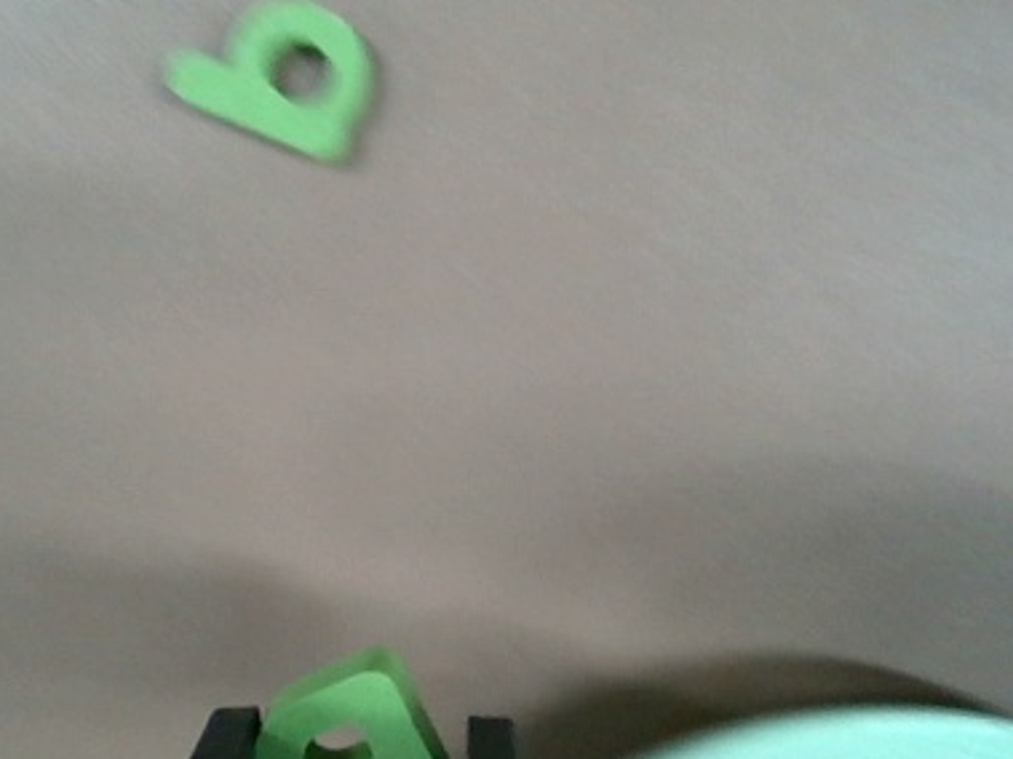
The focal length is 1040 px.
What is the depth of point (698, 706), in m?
0.21
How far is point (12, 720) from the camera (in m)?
0.21
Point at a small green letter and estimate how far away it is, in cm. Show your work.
Position in the image: (236, 89)
Opposite edges: (250, 129), (303, 0)
Span in the image = √((303 - 250)² + (129 - 0)²) = 139 px
Physical span ≈ 2.4 cm
Distance from the camera = focal length · physical span / span in the image = 1040 · 2.4 / 139 = 18.0 cm
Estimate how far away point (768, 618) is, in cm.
20.7
